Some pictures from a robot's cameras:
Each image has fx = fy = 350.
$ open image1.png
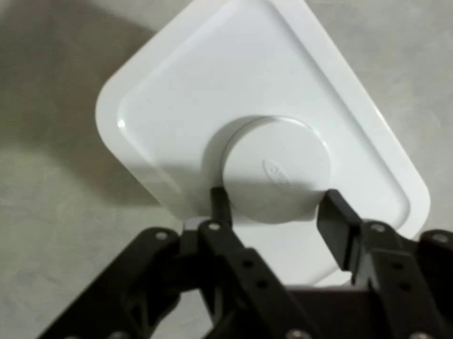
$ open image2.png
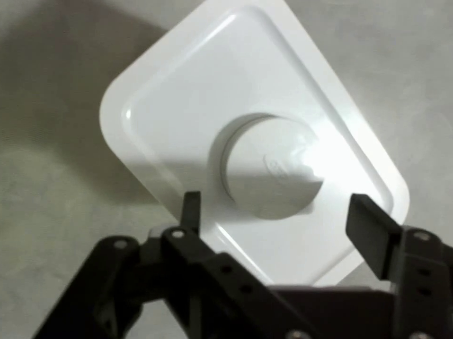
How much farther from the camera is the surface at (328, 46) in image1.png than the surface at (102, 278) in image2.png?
0.060 meters

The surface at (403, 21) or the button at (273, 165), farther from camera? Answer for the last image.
The surface at (403, 21)

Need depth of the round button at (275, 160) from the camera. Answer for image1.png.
Around 0.158 meters

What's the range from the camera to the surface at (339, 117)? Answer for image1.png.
Around 0.165 meters

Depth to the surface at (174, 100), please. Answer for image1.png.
Around 0.156 meters

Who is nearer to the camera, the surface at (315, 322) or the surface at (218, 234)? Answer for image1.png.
The surface at (315, 322)

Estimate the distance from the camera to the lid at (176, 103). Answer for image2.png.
Around 0.160 meters

